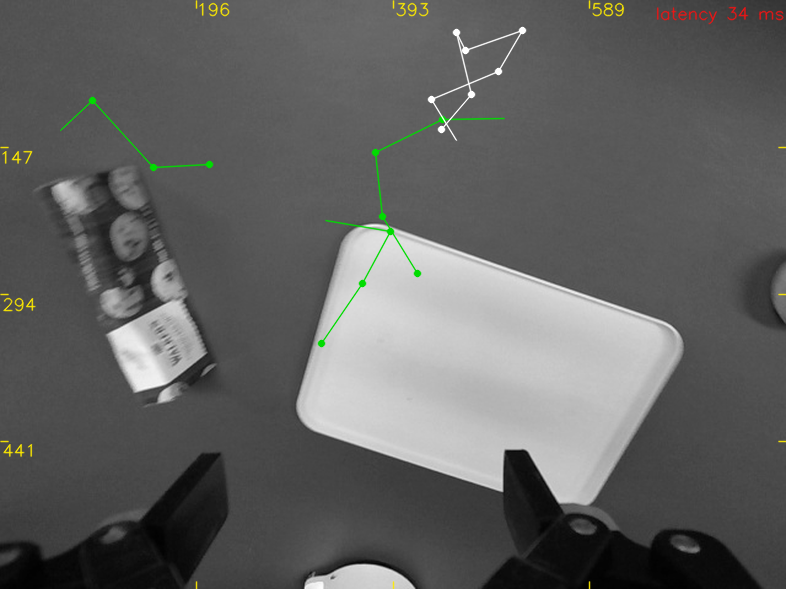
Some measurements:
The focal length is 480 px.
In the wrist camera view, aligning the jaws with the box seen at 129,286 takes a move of 25.9 centimeters left and 1.3 centimeters up.
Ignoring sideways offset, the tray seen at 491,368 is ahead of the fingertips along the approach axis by 36.8 centimeters.
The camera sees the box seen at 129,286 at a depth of 48.4 centimeters.
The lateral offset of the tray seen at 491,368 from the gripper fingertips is 12.2 centimeters right.
